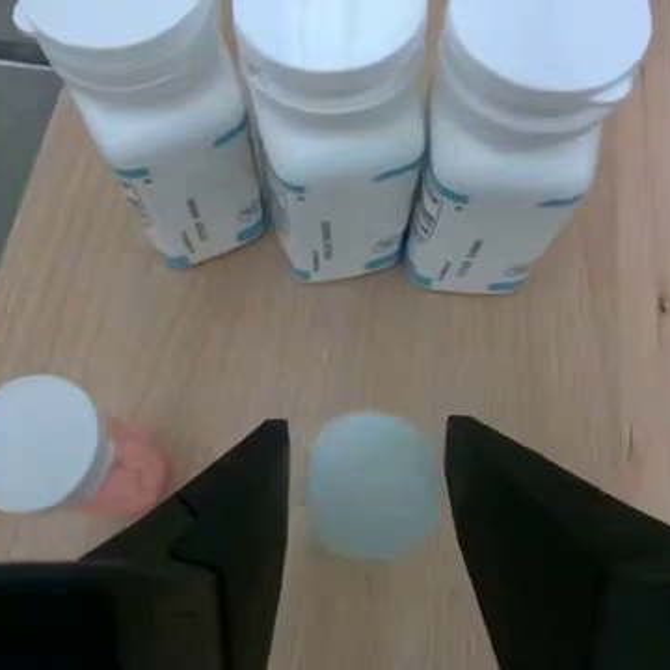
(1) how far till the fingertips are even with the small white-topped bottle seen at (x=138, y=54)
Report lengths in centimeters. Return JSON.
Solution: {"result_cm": 3.8}
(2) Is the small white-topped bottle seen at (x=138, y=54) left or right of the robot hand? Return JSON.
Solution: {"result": "left"}
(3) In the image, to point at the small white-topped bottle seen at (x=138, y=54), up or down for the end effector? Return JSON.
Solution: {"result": "up"}
